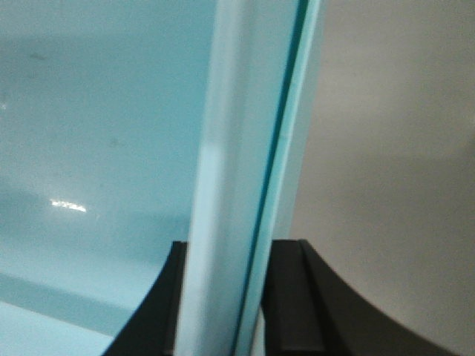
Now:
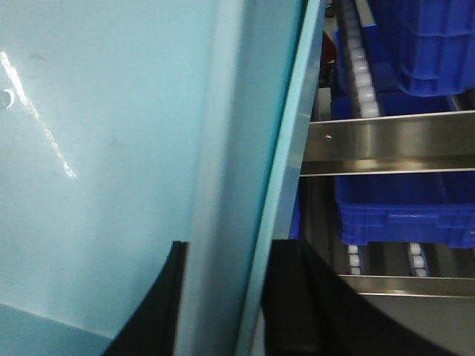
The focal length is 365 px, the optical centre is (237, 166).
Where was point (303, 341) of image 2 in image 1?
[304, 341]
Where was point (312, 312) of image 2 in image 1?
[312, 312]
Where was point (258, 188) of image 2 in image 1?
[258, 186]
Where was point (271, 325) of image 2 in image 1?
on the gripper
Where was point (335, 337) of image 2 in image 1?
on the gripper
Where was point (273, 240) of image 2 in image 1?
on the gripper
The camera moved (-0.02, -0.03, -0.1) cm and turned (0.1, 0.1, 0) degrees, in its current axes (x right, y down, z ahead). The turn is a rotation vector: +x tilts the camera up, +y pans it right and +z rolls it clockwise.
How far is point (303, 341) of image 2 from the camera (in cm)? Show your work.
Same point in image 1: (304, 341)
Lens distortion: small
Without the rotation = (304, 341) rotated by (-0.1, -0.1, 0) degrees = (303, 342)
Parallax in y = 342 - 341 = 1 px, too small to triangulate
Estimated depth ≈ 7.7 cm
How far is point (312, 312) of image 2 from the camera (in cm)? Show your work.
Same point in image 1: (312, 312)
Lens distortion: small
Without the rotation = (312, 312) rotated by (-0.1, -0.1, 0) degrees = (311, 313)
Parallax in x = 311 - 312 = -1 px, too small to triangulate
Estimated depth ≈ 8.5 cm
